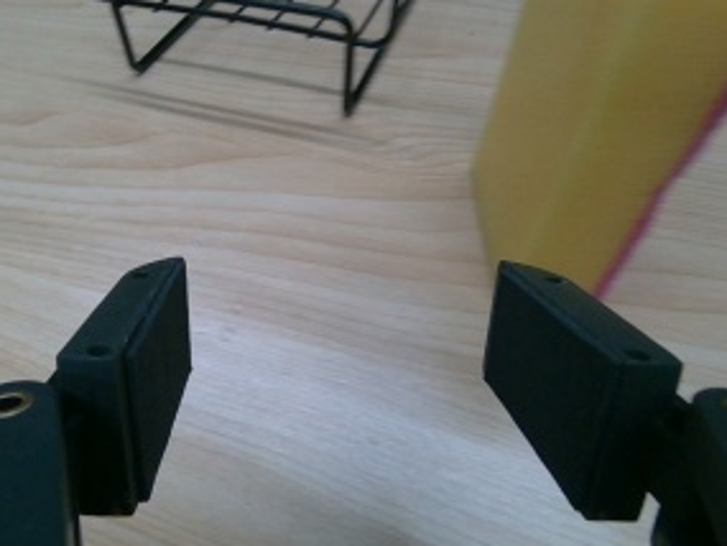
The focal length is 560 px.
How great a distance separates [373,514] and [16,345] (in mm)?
120

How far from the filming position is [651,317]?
0.19 metres

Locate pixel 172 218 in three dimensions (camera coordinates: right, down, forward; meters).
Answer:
(-0.071, -0.020, 0.199)

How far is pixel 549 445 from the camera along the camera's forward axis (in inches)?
3.45

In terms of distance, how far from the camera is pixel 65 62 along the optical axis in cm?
26.2

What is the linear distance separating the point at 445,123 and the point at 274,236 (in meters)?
0.10

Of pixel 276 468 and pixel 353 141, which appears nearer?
pixel 276 468

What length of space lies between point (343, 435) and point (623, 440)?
9.0 centimetres

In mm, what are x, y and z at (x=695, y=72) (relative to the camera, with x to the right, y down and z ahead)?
(64, -39, 117)

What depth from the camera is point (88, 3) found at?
11.90 inches

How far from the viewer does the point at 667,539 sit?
0.07 metres

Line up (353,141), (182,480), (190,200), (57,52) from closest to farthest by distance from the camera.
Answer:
(182,480) < (190,200) < (353,141) < (57,52)

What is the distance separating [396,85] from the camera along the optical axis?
259 mm

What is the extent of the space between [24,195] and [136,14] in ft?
0.49

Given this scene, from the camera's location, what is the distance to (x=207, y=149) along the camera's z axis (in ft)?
0.74

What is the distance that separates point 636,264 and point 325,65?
0.16m

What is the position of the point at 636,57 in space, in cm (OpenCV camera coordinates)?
(5.2, -4.2, 11.5)

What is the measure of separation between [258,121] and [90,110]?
0.08 meters

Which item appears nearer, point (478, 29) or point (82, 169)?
point (82, 169)

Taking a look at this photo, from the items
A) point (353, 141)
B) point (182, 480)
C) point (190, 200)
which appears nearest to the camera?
point (182, 480)

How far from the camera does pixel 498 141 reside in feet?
0.62

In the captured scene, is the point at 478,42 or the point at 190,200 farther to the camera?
the point at 478,42

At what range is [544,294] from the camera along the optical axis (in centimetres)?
9.2
